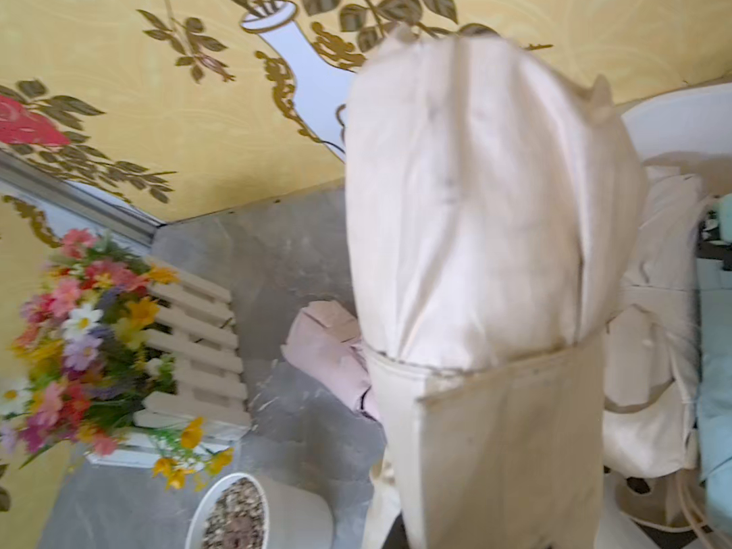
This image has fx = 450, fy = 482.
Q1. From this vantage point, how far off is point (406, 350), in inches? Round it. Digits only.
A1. 3

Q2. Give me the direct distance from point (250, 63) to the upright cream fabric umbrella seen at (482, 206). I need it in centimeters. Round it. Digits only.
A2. 48

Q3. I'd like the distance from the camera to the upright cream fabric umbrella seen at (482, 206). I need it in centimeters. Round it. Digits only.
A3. 7

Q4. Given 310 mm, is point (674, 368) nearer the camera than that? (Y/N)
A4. Y

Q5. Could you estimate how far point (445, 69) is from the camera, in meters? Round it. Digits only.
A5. 0.07

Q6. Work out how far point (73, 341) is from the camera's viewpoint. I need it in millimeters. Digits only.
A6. 449

